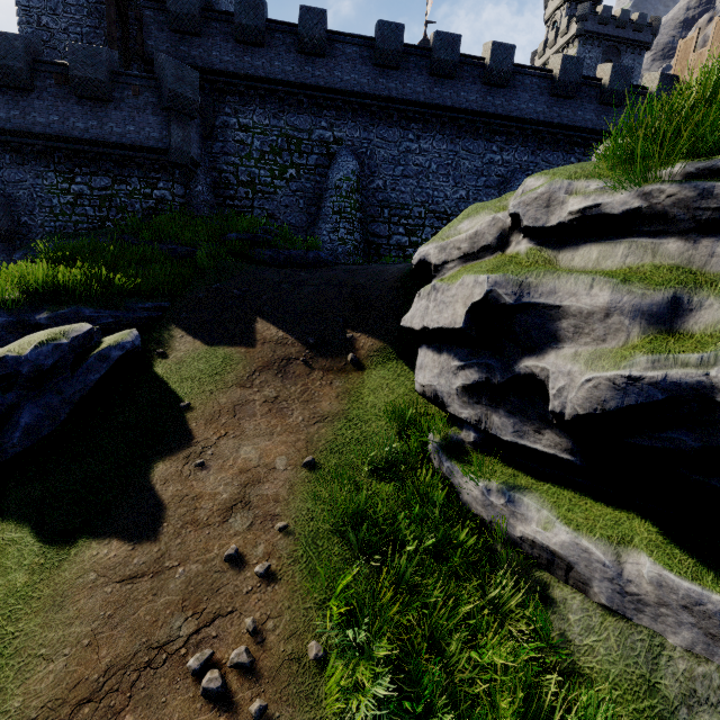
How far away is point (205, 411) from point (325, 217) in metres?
14.8

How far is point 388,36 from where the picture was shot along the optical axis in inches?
711

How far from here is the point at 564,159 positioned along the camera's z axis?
2152 centimetres

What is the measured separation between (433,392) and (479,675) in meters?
4.24

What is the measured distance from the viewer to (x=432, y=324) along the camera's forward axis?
624cm

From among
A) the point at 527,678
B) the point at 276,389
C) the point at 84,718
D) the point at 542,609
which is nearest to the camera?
the point at 84,718

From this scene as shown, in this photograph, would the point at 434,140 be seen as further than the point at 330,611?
Yes

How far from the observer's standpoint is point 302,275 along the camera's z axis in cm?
1413

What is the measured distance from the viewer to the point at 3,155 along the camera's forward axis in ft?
51.9

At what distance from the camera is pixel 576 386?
14.5 feet

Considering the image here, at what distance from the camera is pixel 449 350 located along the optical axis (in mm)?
6621

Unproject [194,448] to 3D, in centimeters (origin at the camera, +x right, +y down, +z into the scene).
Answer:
(-326, 173, 707)

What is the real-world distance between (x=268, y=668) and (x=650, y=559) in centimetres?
479

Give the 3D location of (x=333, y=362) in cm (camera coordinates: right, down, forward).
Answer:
(-76, 8, 1041)

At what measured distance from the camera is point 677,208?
4.32 meters

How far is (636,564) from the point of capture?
14.7 feet

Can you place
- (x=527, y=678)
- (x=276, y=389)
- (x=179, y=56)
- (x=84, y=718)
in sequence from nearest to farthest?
(x=84, y=718) < (x=527, y=678) < (x=276, y=389) < (x=179, y=56)

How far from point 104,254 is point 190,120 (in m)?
9.17

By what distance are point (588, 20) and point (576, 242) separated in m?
63.3

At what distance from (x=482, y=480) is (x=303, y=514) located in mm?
3092

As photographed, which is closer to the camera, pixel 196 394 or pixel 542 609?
pixel 542 609

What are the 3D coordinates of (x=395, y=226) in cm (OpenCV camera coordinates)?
(209, -786, 2123)

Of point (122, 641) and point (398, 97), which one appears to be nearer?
point (122, 641)
